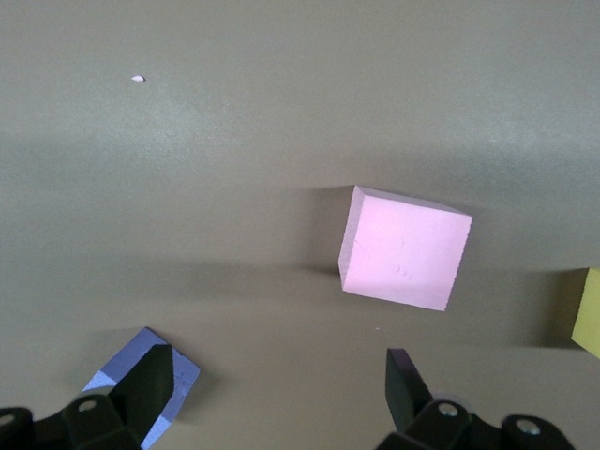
In the picture, would the cube @ (586, 332) be moved right or left to get to the pink block @ (403, 246)? -> left
For the cube @ (586, 332) to reach the pink block @ (403, 246), which vertical direction in the image does it need to move? -> up
